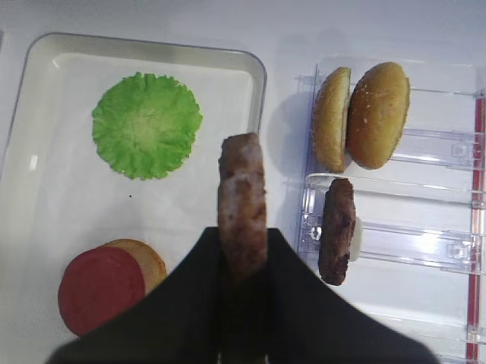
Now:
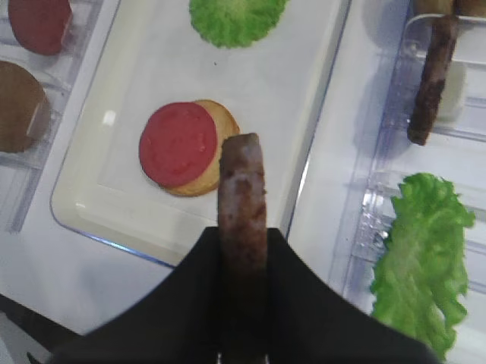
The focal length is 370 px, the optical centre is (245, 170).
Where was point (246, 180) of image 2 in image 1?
moved
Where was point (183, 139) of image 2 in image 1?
[108, 289]
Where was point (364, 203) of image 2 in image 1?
hidden
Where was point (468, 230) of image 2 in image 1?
hidden
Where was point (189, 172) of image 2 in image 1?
hidden
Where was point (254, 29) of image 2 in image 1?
[166, 160]
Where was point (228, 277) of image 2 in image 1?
on the gripper
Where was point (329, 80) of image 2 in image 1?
hidden
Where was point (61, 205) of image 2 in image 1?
out of view
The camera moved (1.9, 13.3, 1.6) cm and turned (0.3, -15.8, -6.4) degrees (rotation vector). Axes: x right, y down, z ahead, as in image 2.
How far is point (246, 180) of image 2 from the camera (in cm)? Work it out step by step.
Match in image 1: it moved, so can't triangulate
Depth ≈ 10.2 cm
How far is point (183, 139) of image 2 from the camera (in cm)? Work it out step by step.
Match in image 1: (108, 289)
Lens distortion: small
Corrected for the turn = (108, 289) rotated by (-0.3, 15.8, 6.4) degrees = (204, 274)
Parallax in y = 274 − 139 = 135 px
Pixels from centre = 274 − 170 = 104 px
Depth = (focal length × move down − pixels from centre × move ahead) ÷ parallax = (370 × 13.3 − 104 × 1.6) ÷ 135 = (4921 − 166.4) ÷ 135 = 4754.6 ÷ 135 = 35.2 cm
